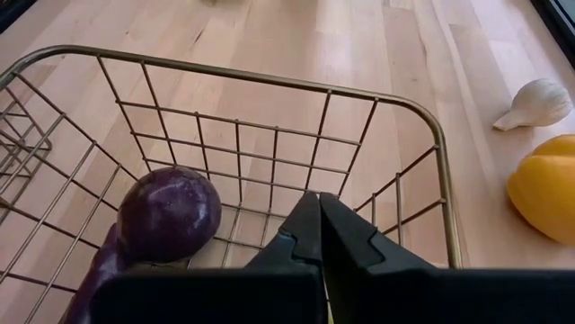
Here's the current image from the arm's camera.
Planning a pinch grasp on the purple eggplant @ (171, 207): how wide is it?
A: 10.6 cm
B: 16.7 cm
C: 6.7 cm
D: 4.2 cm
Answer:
C: 6.7 cm
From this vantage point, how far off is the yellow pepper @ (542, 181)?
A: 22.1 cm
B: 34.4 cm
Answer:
A: 22.1 cm
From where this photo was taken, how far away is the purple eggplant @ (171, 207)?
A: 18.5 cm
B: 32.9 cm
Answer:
A: 18.5 cm
